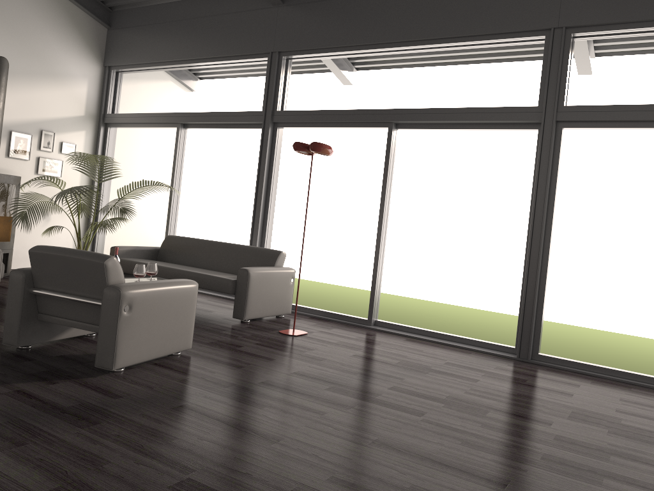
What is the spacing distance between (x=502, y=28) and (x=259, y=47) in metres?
2.97

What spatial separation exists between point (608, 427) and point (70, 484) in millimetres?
3015

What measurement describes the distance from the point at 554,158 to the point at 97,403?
429 cm

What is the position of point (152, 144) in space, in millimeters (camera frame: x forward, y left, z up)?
(9497, 2920, 1320)

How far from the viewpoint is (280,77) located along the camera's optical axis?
686cm

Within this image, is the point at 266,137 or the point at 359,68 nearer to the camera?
the point at 266,137

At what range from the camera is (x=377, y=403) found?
11.3 ft

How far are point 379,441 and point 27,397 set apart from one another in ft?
5.95

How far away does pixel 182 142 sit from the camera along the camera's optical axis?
784 cm

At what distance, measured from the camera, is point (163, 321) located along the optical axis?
380 cm

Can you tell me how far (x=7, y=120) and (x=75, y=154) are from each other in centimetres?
91

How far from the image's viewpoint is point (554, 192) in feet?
17.1

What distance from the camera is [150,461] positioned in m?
2.33

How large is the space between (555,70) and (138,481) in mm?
4783

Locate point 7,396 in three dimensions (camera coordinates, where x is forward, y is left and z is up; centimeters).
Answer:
(289, 163, -88)

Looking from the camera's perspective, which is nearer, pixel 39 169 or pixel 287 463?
pixel 287 463

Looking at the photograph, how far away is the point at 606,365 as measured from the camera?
541 centimetres

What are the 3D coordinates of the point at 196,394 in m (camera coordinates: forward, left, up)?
(3.25, 0.75, -0.98)

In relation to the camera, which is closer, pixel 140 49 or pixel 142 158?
pixel 140 49

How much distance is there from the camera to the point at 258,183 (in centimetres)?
691

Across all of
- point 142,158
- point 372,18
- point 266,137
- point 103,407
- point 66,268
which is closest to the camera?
point 103,407

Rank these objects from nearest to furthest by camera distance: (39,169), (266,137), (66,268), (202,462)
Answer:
(202,462) < (66,268) < (266,137) < (39,169)

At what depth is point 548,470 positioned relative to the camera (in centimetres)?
269
